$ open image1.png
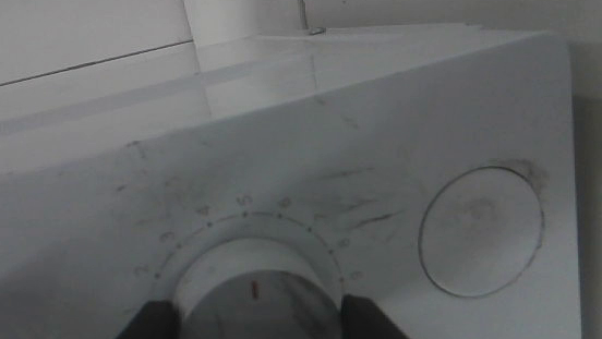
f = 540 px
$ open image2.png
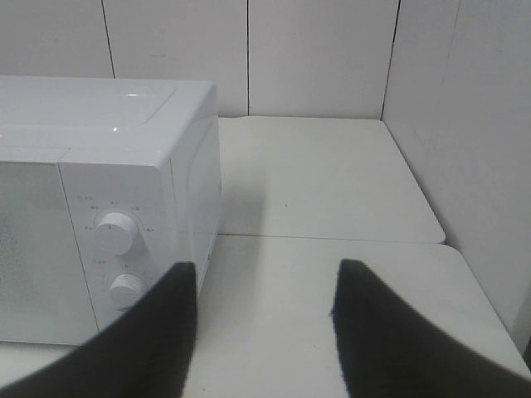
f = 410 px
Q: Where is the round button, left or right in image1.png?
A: right
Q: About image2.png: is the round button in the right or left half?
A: left
